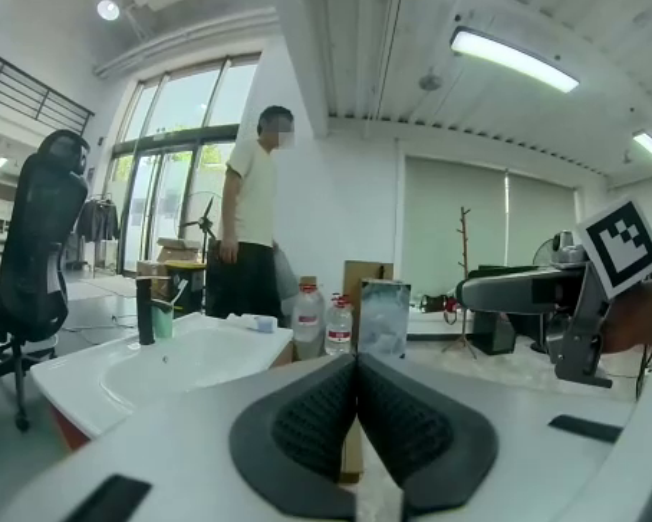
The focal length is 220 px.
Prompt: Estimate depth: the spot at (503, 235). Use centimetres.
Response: 272.0 centimetres

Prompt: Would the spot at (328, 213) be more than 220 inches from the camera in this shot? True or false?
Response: false

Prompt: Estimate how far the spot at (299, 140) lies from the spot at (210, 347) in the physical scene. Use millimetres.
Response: 3058 millimetres

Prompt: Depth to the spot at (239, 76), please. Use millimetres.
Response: 3388 millimetres

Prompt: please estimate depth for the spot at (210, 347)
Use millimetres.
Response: 613 millimetres

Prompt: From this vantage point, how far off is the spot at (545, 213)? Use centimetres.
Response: 259.5 centimetres

